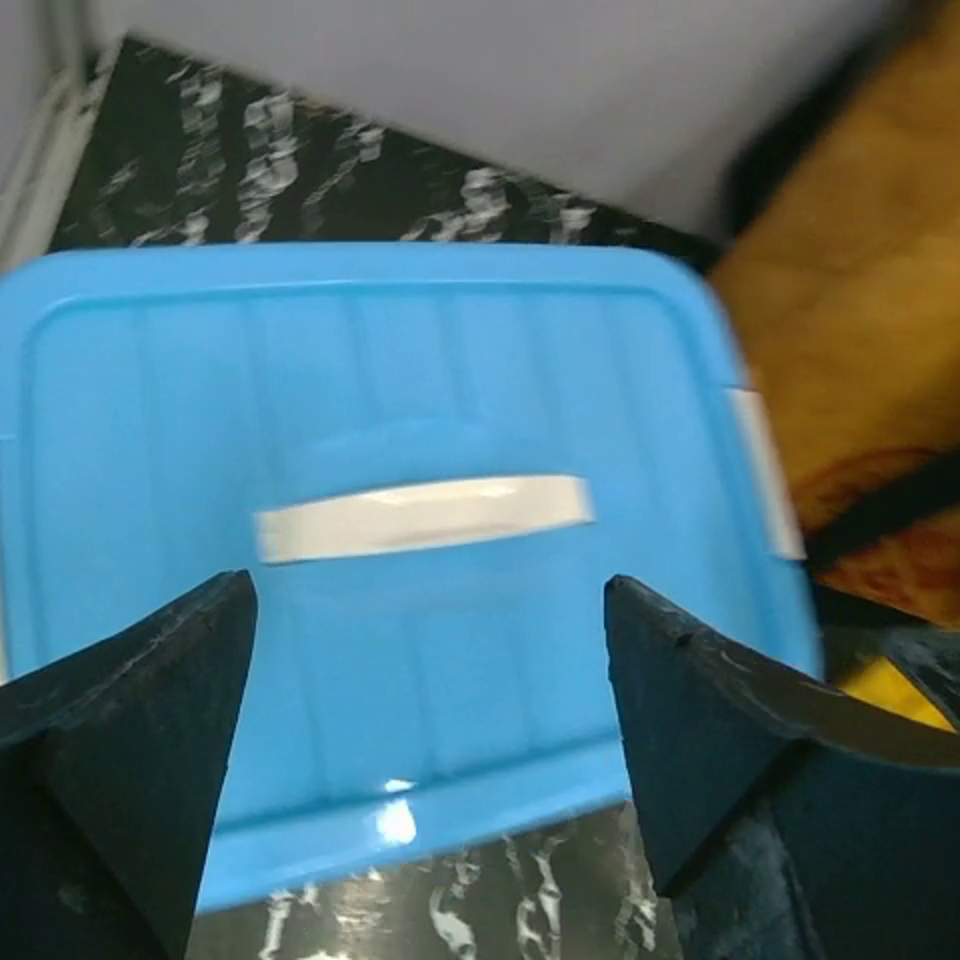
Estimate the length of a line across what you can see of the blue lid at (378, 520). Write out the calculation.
Physical span ≈ 31.0 cm
Edge pixels: (3, 613), (739, 431)
Span in pixels = sqrt((739 - 3)^2 + (613 - 431)^2) = 758 px
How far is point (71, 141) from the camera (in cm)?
51.2
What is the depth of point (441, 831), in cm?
27.3
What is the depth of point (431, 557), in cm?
30.5
